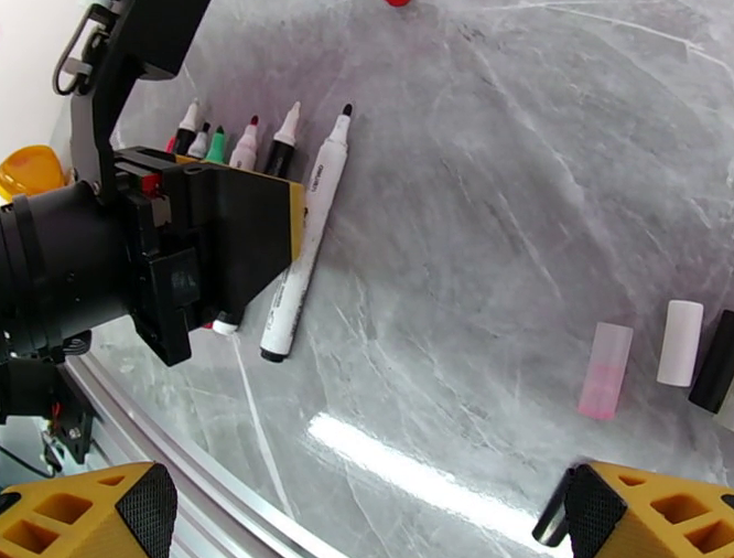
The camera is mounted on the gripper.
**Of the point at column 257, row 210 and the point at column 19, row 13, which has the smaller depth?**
The point at column 257, row 210.

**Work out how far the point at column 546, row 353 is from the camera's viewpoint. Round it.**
Approximately 18 centimetres.

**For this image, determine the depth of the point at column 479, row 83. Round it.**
Approximately 21 centimetres.

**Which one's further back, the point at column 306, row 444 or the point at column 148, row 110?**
The point at column 148, row 110.

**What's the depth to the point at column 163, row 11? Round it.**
Approximately 13 centimetres.

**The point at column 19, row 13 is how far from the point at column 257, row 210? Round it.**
Approximately 65 centimetres.

